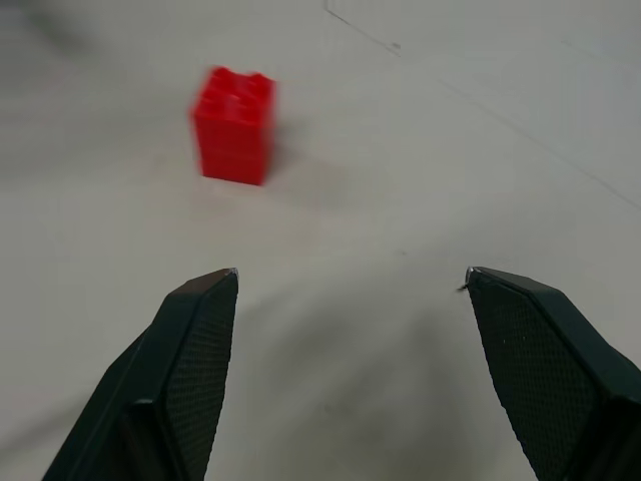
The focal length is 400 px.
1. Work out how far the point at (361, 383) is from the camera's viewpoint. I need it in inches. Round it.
5 inches
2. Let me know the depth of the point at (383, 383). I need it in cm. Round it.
13 centimetres
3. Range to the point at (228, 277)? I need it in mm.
94 millimetres
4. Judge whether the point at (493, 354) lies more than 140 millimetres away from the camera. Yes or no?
no
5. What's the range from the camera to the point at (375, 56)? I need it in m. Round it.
0.26 metres
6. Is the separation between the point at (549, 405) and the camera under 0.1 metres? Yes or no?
yes
